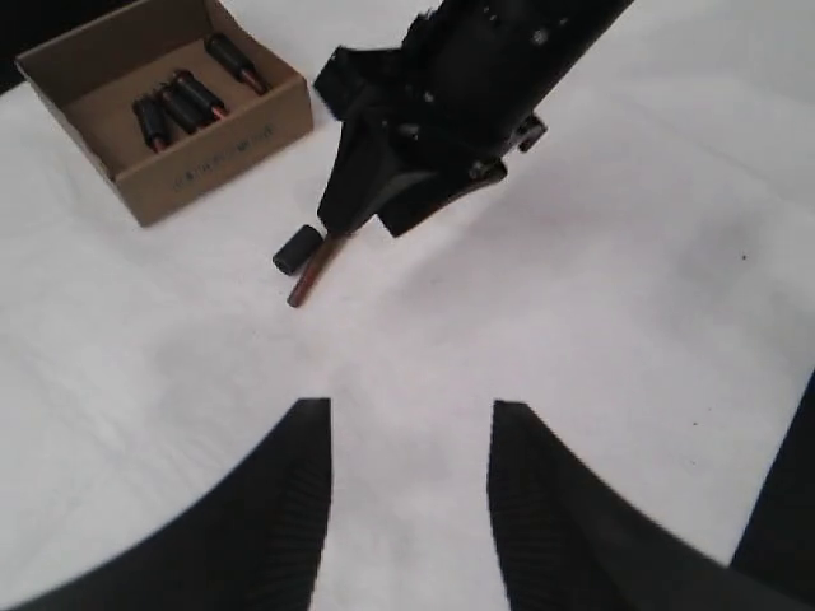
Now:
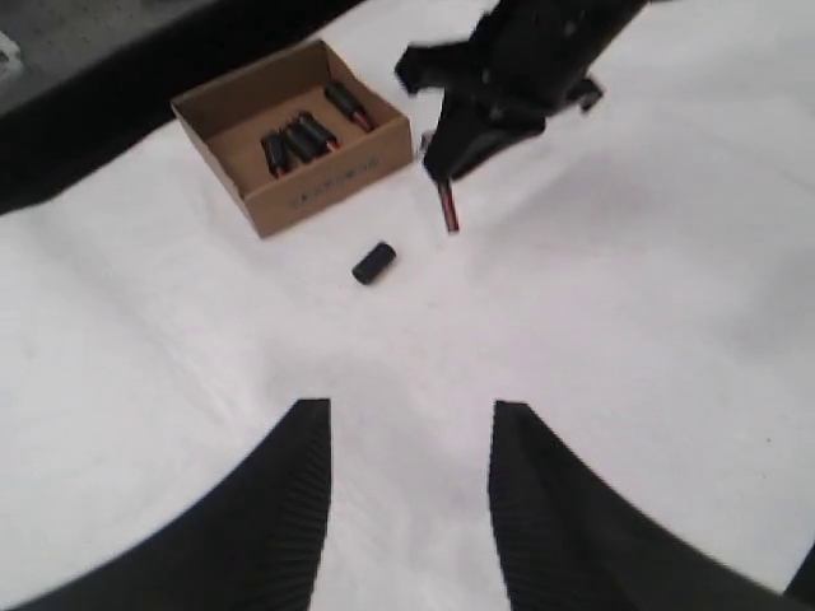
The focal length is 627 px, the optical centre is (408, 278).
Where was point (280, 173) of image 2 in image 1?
[159, 147]
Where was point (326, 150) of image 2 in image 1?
[212, 118]
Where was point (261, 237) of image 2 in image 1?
[142, 225]
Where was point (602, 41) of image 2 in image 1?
moved
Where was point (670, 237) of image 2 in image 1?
[596, 204]
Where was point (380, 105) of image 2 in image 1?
[271, 61]
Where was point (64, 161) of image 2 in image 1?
out of view
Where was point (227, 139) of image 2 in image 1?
[90, 105]
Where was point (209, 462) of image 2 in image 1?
[99, 501]
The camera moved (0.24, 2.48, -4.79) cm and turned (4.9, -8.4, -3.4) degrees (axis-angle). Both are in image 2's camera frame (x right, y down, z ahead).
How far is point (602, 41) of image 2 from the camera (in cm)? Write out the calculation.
Same point in image 1: it moved, so can't triangulate
Depth ≈ 30.6 cm
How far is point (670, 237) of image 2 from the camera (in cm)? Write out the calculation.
Same point in image 1: (596, 204)
Lens distortion: small
Without the rotation = (596, 204) rotated by (-4.9, 8.4, 3.4) degrees = (703, 270)
Disparity in x = 703 − 670 = 33 px
Pixels from centre = 703 − 408 = 295 px
Depth = (focal length × move right − pixels from centre × move ahead) ÷ disparity = (627 × 0.24 − 295 × (-4.79)) ÷ 33 = (150.48 − (-1413.05)) ÷ 33 = 1563.53 ÷ 33 = 47.4 cm
